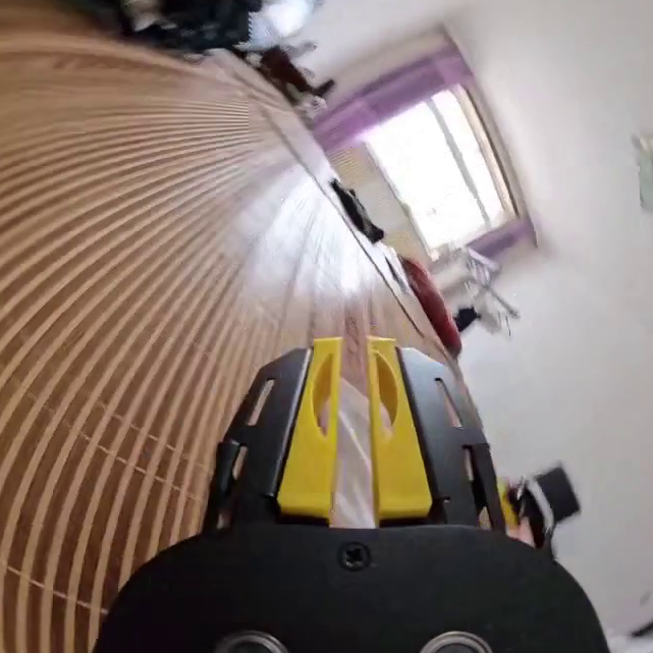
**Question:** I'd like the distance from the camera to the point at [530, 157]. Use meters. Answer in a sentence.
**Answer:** The point at [530, 157] sits about 2.90 metres away.

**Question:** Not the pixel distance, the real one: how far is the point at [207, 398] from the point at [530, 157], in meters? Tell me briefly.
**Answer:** Roughly 4.55 metres in a straight line.

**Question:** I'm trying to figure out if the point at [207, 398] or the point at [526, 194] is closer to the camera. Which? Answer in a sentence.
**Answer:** The point at [207, 398] is closest.

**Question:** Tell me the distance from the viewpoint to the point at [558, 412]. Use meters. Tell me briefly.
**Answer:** 2.50 metres, roughly.

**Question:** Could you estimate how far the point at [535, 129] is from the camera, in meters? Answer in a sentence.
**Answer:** Its depth is about 2.47 metres.

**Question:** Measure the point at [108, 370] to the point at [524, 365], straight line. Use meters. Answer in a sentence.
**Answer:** I get 4.01 metres.

